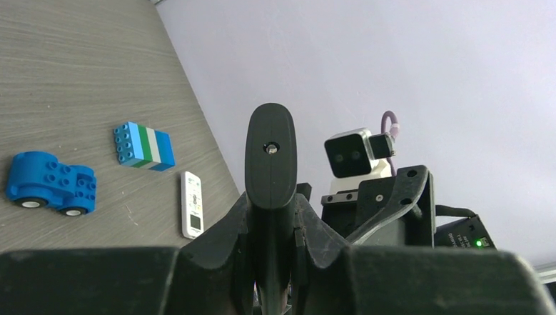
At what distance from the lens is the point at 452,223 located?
0.909ft

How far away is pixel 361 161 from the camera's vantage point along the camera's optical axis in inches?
11.57

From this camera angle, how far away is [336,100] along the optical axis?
774 mm

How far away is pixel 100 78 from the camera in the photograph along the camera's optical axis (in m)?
0.514

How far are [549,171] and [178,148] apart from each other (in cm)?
84.1

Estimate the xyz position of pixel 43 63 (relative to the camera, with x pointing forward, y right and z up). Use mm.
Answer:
(426, -327, 132)

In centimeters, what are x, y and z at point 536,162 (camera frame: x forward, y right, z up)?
(70.9, 59.9, -1.1)

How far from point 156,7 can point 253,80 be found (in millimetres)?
327

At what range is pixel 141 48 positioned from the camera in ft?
2.179

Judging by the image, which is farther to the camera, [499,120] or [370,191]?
[499,120]

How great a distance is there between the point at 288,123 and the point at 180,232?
52.0 cm

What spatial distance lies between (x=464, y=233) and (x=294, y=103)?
22.85 inches

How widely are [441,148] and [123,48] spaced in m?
0.740

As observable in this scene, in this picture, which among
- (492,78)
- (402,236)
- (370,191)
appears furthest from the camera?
(492,78)

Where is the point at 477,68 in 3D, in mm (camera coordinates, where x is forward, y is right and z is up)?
(697, 454, 201)

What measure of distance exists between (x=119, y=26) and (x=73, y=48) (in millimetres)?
161

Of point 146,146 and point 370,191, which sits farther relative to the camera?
point 146,146

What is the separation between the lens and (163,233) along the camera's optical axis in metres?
0.517

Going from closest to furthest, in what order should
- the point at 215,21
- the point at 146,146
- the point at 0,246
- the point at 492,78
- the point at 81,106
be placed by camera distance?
the point at 0,246 → the point at 81,106 → the point at 146,146 → the point at 492,78 → the point at 215,21

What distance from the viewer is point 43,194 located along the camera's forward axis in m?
0.329

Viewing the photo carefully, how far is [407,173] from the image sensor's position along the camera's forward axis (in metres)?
0.233

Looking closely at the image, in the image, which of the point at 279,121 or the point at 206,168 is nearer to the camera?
the point at 279,121

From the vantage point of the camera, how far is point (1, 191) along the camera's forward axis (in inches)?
12.64
